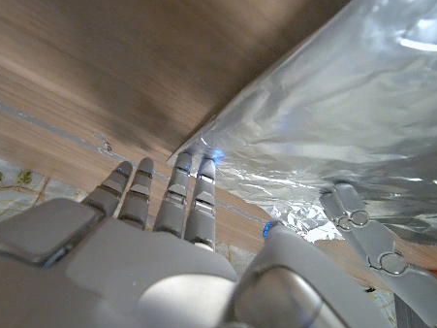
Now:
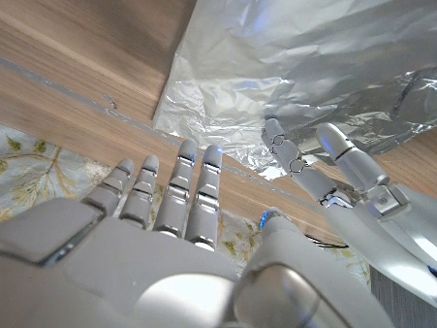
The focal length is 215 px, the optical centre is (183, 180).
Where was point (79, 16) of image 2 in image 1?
[51, 34]
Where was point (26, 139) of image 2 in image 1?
[9, 168]
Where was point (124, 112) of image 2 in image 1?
[121, 152]
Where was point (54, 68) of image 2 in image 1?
[28, 100]
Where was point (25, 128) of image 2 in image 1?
[7, 157]
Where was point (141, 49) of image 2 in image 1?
[145, 83]
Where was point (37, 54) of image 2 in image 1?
[2, 83]
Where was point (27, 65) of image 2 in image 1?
out of view
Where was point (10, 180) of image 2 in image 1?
out of view
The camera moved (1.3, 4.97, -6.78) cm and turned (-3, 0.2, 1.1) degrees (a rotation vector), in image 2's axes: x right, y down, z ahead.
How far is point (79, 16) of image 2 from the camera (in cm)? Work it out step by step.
In image 1: (51, 34)
Lens distortion: small, but non-square pixels can throw off triangulation
Depth ≈ 18.2 cm
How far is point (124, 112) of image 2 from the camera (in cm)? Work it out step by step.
In image 1: (121, 152)
Lens distortion: small, but non-square pixels can throw off triangulation
Depth ≈ 30.4 cm
